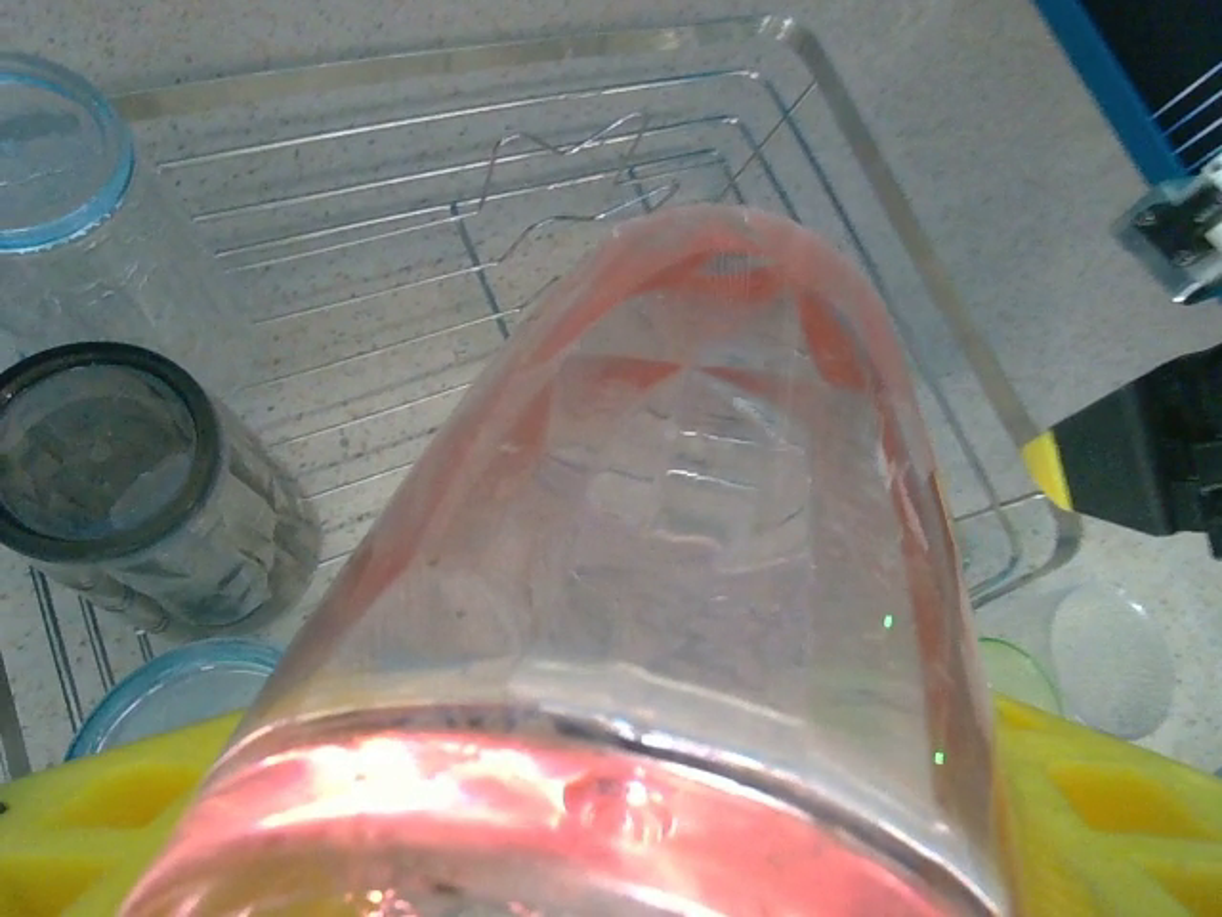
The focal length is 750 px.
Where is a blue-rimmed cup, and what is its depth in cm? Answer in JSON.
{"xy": [58, 134], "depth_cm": 20.9}
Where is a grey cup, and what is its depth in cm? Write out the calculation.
Pixel: (117, 459)
Endpoints: (81, 593), (208, 395)
Size in the image = sqrt((208 - 81)^2 + (593 - 395)^2) = 235 px
True size ≈ 6.7 cm
Depth = focal length * true size / size in the image = 750 * 6.7 / 235 = 21.4 cm
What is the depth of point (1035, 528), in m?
0.460
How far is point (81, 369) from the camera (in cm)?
19.4
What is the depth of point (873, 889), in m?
0.058
